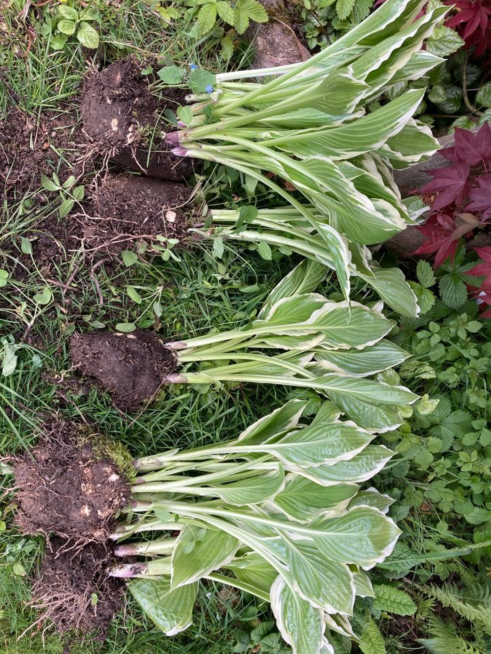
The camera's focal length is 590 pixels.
the point at (40, 507) z distance from camera	736 mm
the green leafy plant at (307, 350) distance from lens	785 mm
the soil clump at (69, 486) depth	735 mm
the variegated hosta leaf at (356, 131) z distance from camera	624 mm
the green leafy plant at (307, 350) to the red japanese maple leaf at (449, 184) dist	270 mm
